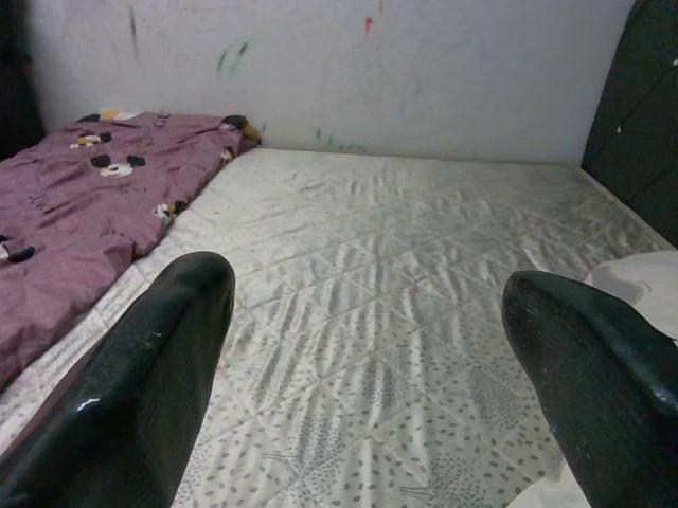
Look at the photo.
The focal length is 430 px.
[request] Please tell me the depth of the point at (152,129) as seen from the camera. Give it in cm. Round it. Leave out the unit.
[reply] 135
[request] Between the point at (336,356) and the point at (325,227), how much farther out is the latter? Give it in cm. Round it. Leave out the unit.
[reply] 34
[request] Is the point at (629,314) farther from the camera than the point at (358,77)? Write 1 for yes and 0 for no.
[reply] 0
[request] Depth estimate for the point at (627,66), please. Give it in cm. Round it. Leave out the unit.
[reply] 114
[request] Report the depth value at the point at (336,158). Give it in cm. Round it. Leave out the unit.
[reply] 137
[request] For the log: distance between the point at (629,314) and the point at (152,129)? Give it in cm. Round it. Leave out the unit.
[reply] 149
